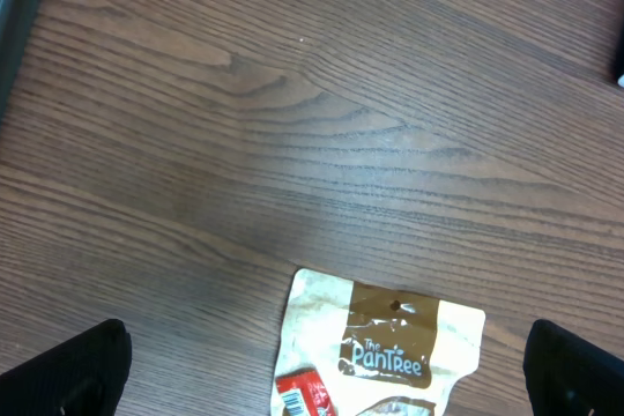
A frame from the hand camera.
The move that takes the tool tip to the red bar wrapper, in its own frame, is 2 cm left, 17 cm down and 12 cm forward.
